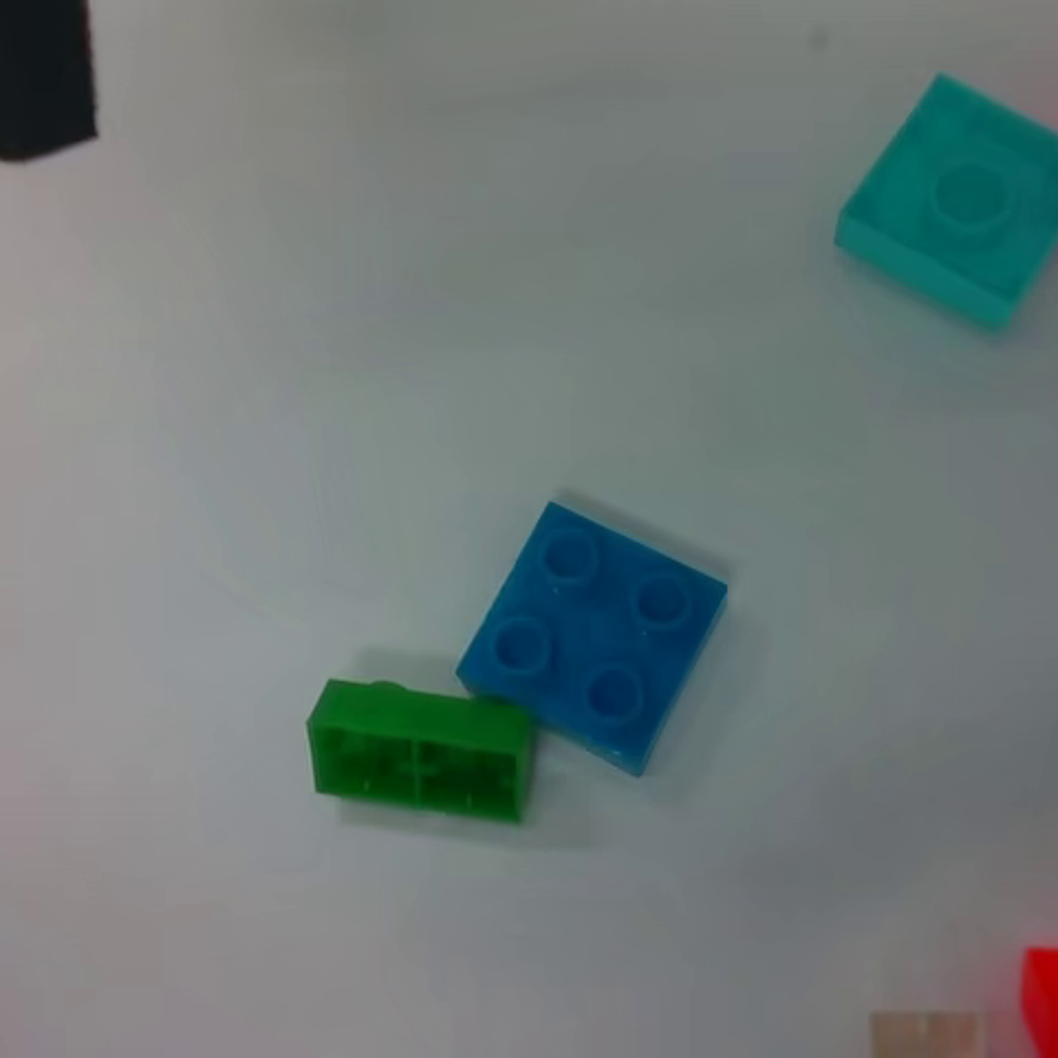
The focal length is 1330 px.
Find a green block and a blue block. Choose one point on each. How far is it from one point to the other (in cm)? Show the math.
Green block: pixel (422, 752), depth ≈ 19.2 cm
Blue block: pixel (598, 635), depth ≈ 19.6 cm
Offset in the image plane ≈ 3.0 cm
Depth offset = 19.6 - 19.2 = 0.4 cm
Straight-line distance = √(offset in the image plane² + depth offset²) = √(3.0² + 0.4²) = 3.0 cm
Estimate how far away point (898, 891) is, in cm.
19.3
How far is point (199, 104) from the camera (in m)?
0.240
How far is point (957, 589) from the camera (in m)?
0.206
